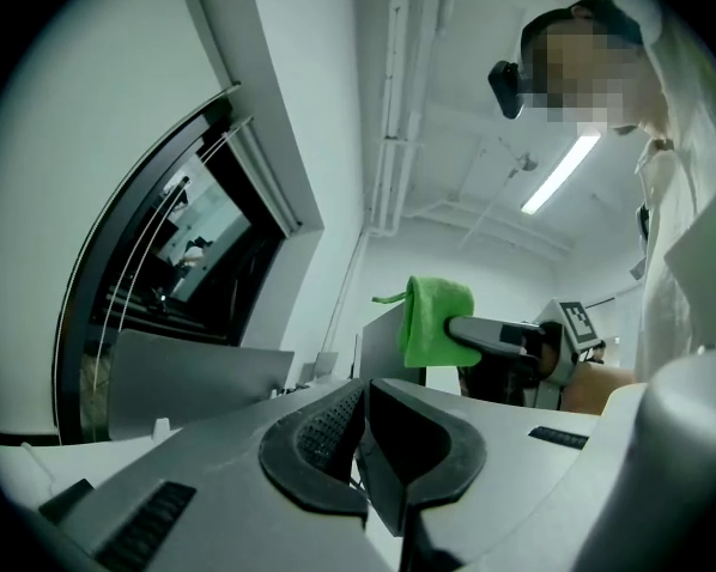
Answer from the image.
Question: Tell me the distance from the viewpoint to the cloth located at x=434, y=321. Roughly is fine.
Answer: 18 centimeters.

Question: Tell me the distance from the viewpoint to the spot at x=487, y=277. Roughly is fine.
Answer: 256 centimeters.

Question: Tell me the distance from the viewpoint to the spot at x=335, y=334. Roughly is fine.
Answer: 201 centimeters.

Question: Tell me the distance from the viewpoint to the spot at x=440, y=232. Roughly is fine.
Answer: 284 centimeters.

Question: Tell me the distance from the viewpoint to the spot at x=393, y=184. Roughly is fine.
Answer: 193 centimeters.

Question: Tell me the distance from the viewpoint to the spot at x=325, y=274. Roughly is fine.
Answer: 140 centimeters.

